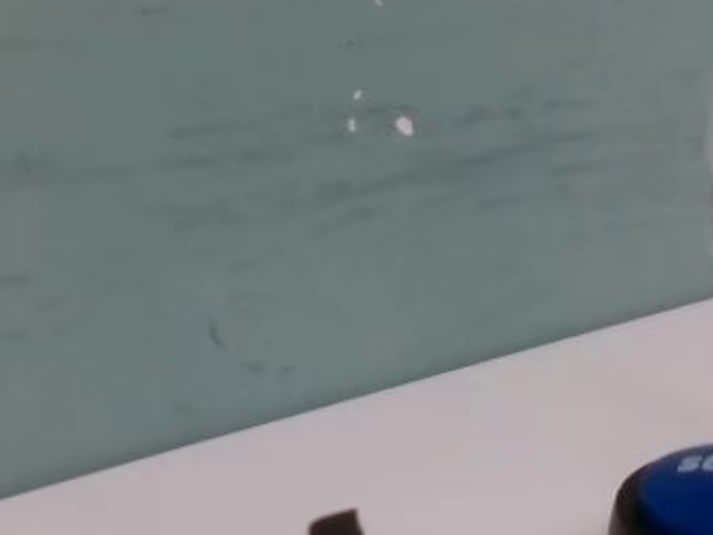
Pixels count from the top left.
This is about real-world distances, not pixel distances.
The segment joining pixel [697, 154] and pixel [484, 298] has a length of 0.138 m.
The segment joining pixel [552, 97] and pixel [171, 244] has a length of 0.200 m.
The segment joining pixel [5, 208] and pixel [650, 347] has a length of 0.308 m.
From the camera's viewpoint, the farther of pixel [650, 347] and pixel [5, 208] is pixel [650, 347].
From the look of it, pixel [552, 97] is 0.596 m from the camera.
From the lens, pixel [697, 154] is about 0.639 m away.
